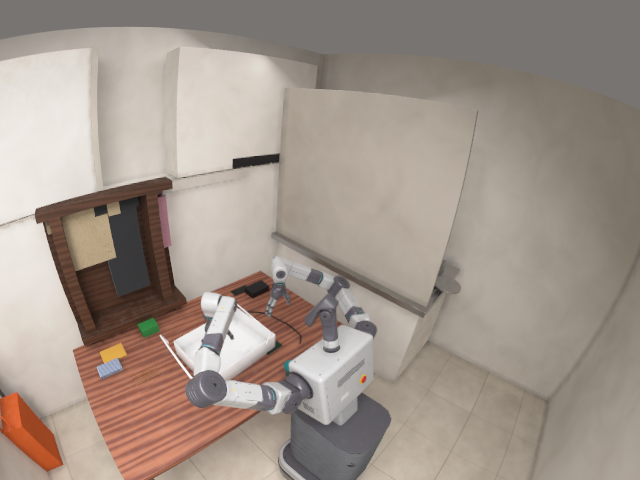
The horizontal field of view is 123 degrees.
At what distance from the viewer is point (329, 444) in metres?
1.10

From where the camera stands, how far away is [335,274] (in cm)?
243.5

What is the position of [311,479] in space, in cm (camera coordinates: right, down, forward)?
(-4.9, 138.2, 132.7)

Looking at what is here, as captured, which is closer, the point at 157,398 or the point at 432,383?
the point at 157,398

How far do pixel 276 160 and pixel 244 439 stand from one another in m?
2.22

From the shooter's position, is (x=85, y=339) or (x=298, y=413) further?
(x=85, y=339)

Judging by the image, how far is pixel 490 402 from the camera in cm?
209.4

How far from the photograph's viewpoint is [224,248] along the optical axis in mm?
2375

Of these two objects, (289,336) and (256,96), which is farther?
(256,96)

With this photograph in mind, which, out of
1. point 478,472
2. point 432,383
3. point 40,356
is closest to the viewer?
point 40,356

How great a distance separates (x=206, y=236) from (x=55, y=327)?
1365mm

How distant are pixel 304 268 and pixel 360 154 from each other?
90.2 cm

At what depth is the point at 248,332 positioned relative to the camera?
176.6cm

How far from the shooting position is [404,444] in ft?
5.85

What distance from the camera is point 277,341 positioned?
1.72 m

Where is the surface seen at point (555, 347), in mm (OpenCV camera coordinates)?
(2075, 947, 1923)

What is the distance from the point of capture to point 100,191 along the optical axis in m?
1.31

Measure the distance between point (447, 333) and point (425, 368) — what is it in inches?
16.95

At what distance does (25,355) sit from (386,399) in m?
2.80

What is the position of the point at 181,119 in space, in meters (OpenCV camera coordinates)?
(-0.904, -0.787, 1.689)

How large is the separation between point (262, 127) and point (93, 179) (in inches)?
52.26

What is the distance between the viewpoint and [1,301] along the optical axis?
1036 millimetres

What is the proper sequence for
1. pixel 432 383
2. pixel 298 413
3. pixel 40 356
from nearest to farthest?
pixel 298 413 < pixel 40 356 < pixel 432 383
